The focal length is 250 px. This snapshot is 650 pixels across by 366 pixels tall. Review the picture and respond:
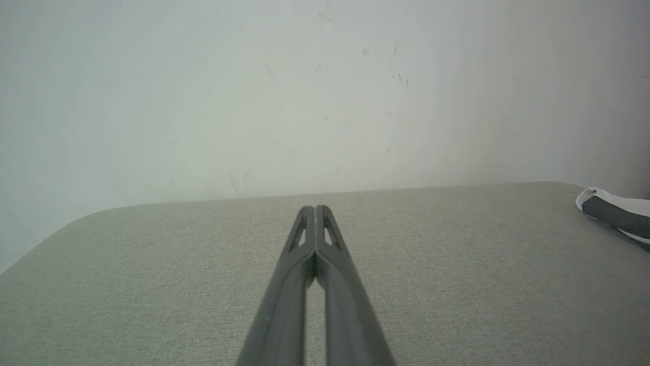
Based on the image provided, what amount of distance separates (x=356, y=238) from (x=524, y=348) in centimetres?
18.9

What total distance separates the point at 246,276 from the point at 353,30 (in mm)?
478

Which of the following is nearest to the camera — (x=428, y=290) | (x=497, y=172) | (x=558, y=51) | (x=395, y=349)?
(x=395, y=349)

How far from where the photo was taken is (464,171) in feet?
2.19

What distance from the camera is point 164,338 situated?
221 millimetres

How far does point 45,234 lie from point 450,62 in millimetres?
1100

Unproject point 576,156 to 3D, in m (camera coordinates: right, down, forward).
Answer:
(0.715, -0.056, 0.681)

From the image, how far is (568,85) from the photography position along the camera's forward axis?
0.59m

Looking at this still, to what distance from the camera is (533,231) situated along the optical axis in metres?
0.32

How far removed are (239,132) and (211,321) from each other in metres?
0.41

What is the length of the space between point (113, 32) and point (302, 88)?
0.37m

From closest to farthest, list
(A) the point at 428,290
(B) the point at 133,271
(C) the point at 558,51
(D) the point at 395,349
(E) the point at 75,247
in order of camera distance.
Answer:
(D) the point at 395,349 → (A) the point at 428,290 → (B) the point at 133,271 → (E) the point at 75,247 → (C) the point at 558,51

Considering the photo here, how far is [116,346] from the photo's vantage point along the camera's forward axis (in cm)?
21.6

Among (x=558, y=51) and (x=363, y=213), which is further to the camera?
(x=558, y=51)

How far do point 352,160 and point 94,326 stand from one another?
1.712 feet

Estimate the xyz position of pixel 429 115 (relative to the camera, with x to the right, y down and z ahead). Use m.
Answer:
(0.249, -0.143, 0.589)

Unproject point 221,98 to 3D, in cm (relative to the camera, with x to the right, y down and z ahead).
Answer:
(-21.8, -16.4, 52.4)

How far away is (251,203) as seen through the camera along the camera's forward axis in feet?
1.46

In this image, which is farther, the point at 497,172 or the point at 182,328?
the point at 497,172

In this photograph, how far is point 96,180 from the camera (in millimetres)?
578

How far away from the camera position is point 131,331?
0.748 ft

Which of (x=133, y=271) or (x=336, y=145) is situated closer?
(x=133, y=271)

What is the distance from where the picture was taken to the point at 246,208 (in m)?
0.43
